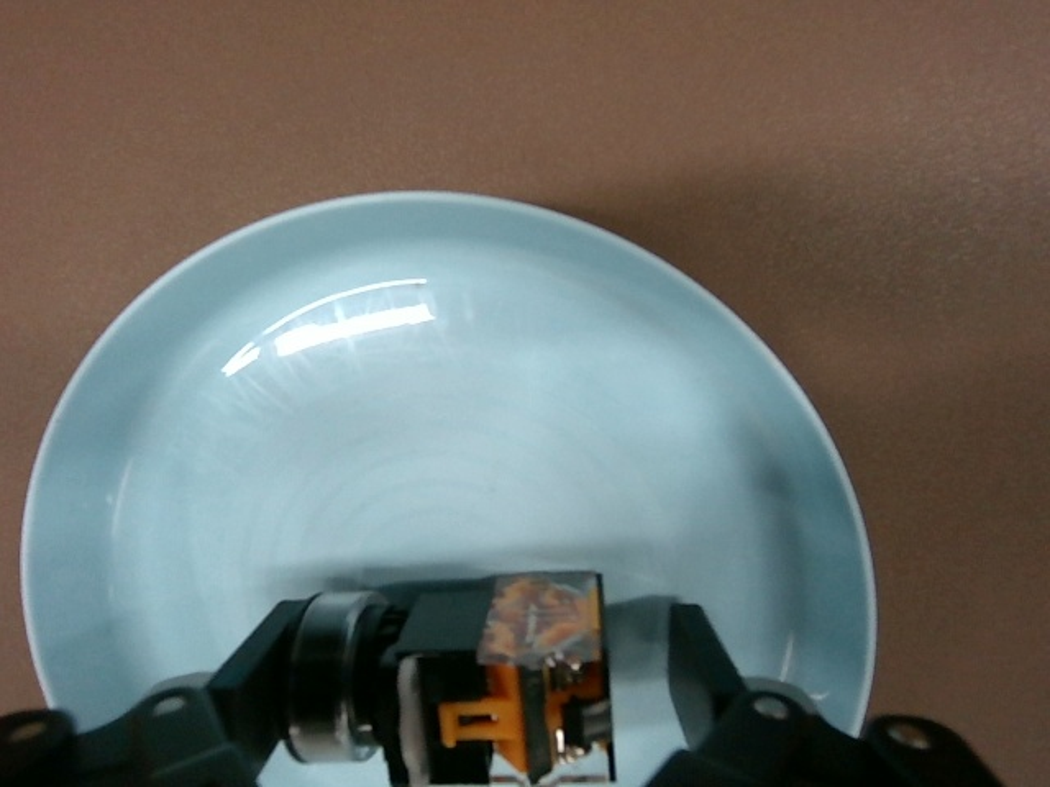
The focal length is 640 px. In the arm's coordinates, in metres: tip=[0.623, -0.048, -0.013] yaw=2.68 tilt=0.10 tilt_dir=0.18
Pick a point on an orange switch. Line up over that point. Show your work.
Orange switch: pixel (511, 682)
Where the gripper would land: (490, 640)
Error right in the image ≈ 0.011 m
Error up in the image ≈ 0.016 m (as if seen from straight overhead; perspective puts the point's pixel below the landing spot)
Image right, in the arm's axes = (cos(yaw), sin(yaw)) = (cos(2.68), sin(2.68)) = (-0.895, 0.445)
Image up, in the arm's axes = (-sin(yaw), cos(yaw)) = (-0.445, -0.895)
Move = error right · image right + error up · image up = 0.011 · (-0.895, 0.445) + 0.016 · (-0.445, -0.895) = (-0.017, -0.009) m
Goal = tip + move = (0.623, -0.048) + (-0.017, -0.009) = (0.606, -0.057) m
Length of the move = √((-0.017)² + (-0.009)²) = 0.019 m
Lined up already (within 0.02 m)? 0.019 < 0.02, so yes
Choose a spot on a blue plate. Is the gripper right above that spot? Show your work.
Blue plate: pixel (197, 412)
Where the gripper would land: (490, 640)
Error right in the image ≈ -0.063 m
Error up in the image ≈ 0.064 m
Image right, in the arm's axes = (cos(yaw), sin(yaw)) = (cos(2.68), sin(2.68)) = (-0.895, 0.445)
Image up, in the arm's axes = (-sin(yaw), cos(yaw)) = (-0.445, -0.895)
Move = error right · image right + error up · image up = -0.063 · (-0.895, 0.445) + 0.064 · (-0.445, -0.895) = (0.028, -0.085) m
Goal = tip + move = (0.623, -0.048) + (0.028, -0.085) = (0.651, -0.133) m
Length of the move = √(0.028² + (-0.085)²) = 0.089 m
Lined up (within 0.02 m)? 0.089 ≥ 0.02, so no
